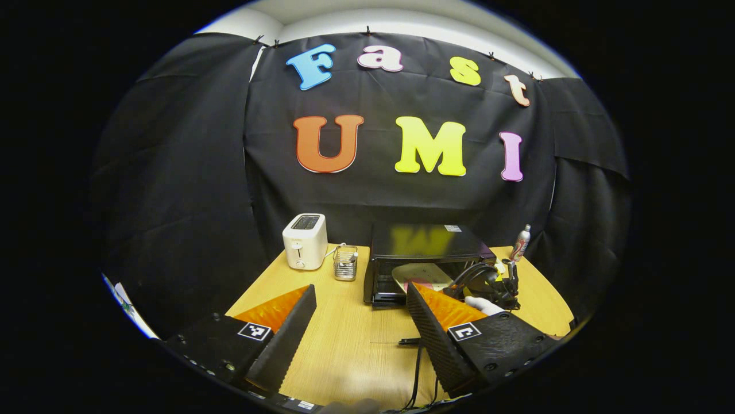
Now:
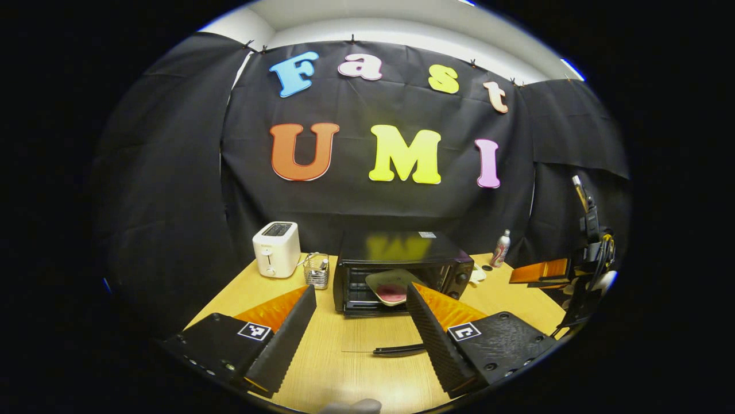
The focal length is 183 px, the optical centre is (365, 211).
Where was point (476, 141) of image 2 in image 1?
[501, 134]
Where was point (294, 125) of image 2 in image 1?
[318, 118]
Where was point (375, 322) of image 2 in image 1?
[402, 314]
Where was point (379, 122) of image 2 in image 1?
[404, 114]
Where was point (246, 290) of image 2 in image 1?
[274, 282]
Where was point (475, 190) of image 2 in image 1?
[498, 183]
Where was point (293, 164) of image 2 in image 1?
[318, 156]
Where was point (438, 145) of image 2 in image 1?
[463, 137]
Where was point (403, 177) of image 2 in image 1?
[428, 169]
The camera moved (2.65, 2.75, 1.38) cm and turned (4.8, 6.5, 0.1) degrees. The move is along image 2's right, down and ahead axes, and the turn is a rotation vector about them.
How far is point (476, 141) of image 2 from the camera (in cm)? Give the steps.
In image 1: (501, 134)
Lens distortion: too large to triangulate
Estimated depth ≈ 80.7 cm
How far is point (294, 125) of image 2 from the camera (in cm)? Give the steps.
In image 1: (318, 118)
Lens distortion: too large to triangulate
Estimated depth ≈ 74.7 cm
